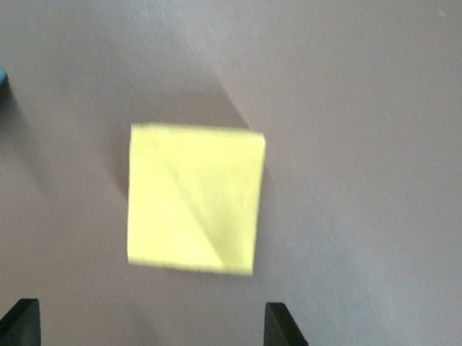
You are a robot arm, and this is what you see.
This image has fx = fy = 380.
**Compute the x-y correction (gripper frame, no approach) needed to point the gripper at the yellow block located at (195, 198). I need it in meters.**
0.019 right, 0.051 up

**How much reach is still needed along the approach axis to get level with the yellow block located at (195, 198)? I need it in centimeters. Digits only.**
1.7

